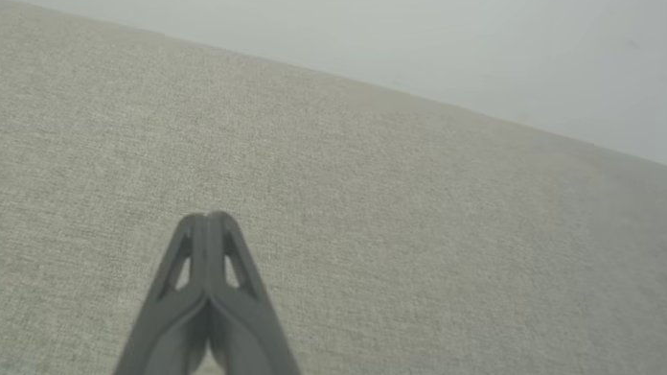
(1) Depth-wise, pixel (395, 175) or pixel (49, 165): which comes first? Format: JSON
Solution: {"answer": "pixel (49, 165)"}
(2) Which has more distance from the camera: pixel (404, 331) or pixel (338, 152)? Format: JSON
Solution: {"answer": "pixel (338, 152)"}
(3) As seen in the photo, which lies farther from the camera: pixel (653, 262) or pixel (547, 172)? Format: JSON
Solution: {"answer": "pixel (547, 172)"}
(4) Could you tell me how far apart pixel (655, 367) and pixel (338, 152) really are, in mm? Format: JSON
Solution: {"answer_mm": 215}
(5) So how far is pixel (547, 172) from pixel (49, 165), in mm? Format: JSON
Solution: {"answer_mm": 381}
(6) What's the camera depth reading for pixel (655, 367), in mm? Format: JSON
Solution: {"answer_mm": 287}
